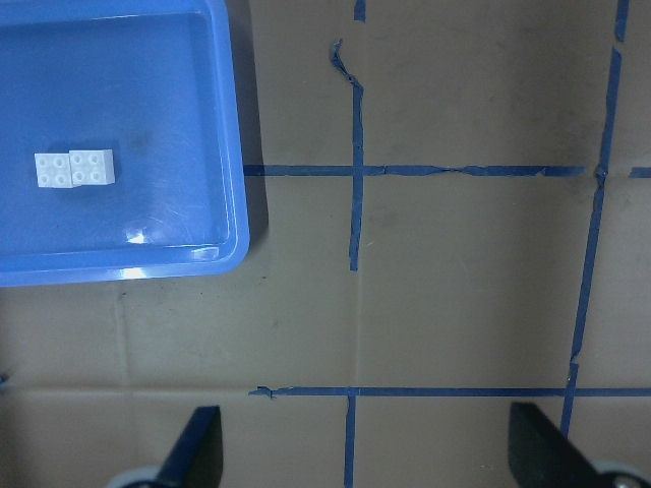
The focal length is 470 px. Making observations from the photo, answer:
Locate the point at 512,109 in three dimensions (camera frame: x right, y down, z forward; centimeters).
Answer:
(17.3, -12.7, 44.5)

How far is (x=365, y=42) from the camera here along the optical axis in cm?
43.1

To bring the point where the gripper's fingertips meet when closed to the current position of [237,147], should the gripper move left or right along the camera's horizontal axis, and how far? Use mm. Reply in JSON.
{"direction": "left", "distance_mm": 93}

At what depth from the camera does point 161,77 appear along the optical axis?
0.441 meters

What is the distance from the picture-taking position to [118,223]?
47.5 centimetres

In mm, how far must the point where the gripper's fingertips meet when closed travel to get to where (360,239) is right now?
322

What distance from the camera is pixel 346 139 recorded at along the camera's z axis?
45.2cm

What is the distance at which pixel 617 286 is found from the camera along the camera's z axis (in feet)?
1.595

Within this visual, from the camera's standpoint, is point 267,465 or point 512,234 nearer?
point 512,234

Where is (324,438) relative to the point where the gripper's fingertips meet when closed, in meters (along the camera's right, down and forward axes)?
(-0.015, 0.161, 0.370)

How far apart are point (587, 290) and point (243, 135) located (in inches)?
15.00

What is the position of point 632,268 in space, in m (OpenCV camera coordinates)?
(0.311, 0.025, 0.482)

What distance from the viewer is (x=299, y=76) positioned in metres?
0.439

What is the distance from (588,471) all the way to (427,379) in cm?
41.5

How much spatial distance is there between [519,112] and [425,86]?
0.302 ft

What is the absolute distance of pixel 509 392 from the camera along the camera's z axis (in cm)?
51.6

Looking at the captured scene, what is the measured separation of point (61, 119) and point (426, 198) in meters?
0.360

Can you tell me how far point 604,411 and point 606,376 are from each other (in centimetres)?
4.2

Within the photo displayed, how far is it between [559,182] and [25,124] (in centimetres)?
51.9

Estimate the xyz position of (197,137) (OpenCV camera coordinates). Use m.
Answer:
(-0.124, -0.102, 0.454)

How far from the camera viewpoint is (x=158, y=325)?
1.644 ft

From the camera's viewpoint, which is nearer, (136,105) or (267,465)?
(136,105)

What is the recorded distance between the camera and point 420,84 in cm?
44.0

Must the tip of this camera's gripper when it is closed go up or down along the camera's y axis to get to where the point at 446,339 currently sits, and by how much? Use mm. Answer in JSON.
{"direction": "down", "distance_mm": 43}

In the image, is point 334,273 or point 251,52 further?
point 334,273
